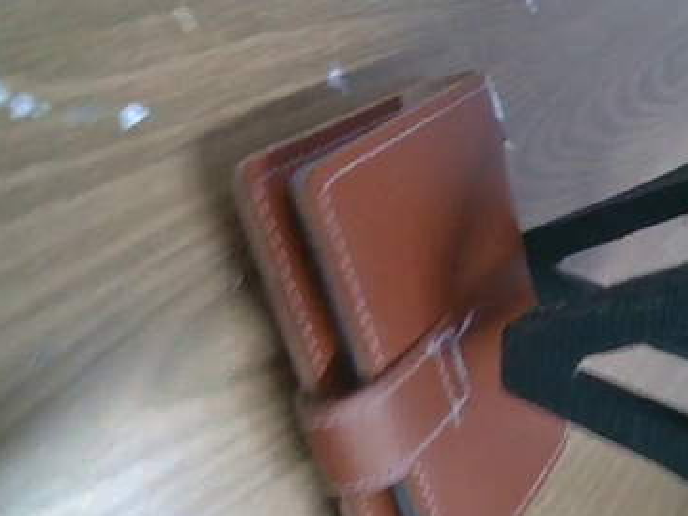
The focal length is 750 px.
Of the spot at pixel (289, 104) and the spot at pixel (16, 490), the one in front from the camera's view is the spot at pixel (16, 490).
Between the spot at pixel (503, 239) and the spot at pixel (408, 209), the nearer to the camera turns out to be the spot at pixel (408, 209).
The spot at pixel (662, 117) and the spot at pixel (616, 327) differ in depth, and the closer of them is the spot at pixel (616, 327).
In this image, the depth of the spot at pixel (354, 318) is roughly 14 centimeters.
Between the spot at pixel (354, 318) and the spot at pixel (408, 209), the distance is 3 centimeters.
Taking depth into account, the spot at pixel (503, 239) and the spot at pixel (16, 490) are 12 centimeters apart.
